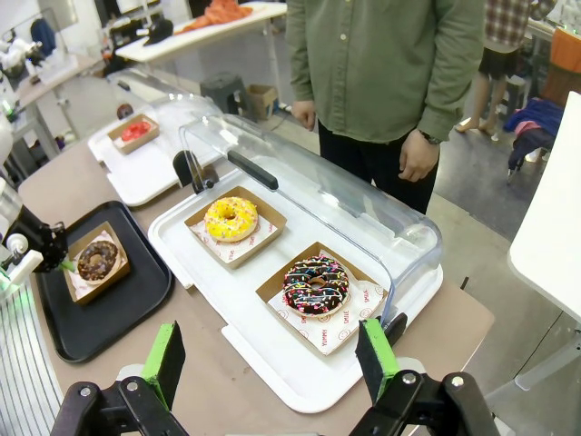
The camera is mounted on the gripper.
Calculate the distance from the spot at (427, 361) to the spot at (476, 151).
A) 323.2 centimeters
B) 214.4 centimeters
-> B
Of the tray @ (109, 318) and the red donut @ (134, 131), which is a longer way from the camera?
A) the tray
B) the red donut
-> B
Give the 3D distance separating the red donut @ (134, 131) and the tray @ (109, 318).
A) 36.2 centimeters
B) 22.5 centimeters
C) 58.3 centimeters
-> C
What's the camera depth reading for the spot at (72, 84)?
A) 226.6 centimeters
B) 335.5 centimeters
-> B
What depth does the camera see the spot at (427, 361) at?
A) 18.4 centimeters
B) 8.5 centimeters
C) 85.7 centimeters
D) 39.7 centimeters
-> D
